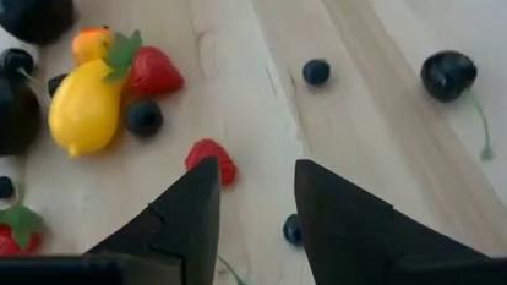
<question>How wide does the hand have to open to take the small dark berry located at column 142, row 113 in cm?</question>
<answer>The small dark berry located at column 142, row 113 is roughly 2.2 cm across.</answer>
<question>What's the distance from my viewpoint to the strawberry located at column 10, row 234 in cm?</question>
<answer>From the lens, the strawberry located at column 10, row 234 is about 21.4 cm away.</answer>
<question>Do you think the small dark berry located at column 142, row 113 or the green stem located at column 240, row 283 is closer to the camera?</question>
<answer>Between the small dark berry located at column 142, row 113 and the green stem located at column 240, row 283, the one more in the foreground is the green stem.</answer>
